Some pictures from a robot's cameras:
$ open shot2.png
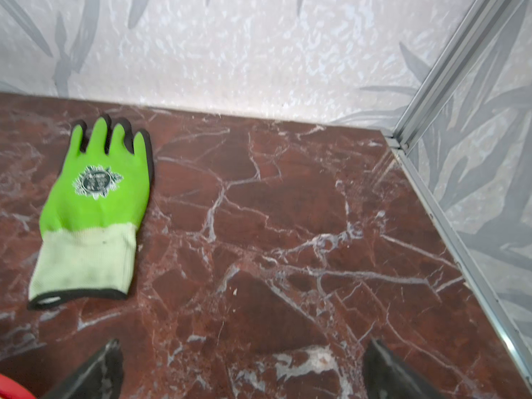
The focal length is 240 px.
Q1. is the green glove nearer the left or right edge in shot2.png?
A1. left

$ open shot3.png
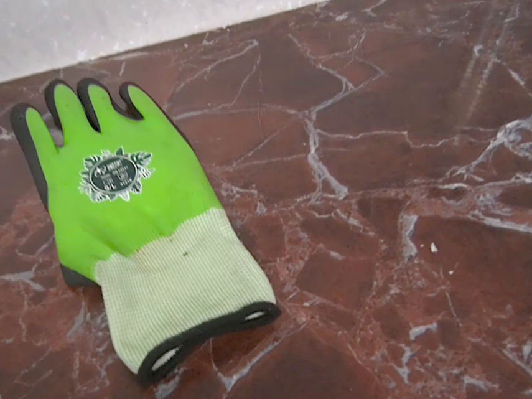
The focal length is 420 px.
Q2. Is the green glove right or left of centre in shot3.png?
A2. left

